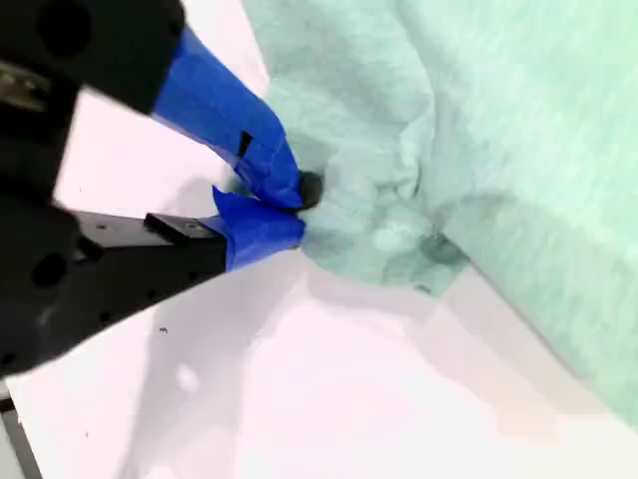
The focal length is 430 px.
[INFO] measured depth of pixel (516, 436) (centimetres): 10.7
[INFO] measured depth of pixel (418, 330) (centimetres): 12.1
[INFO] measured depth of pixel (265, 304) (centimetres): 15.2
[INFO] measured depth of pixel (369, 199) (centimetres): 11.5
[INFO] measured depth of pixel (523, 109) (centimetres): 9.4
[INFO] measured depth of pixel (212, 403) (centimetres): 16.4
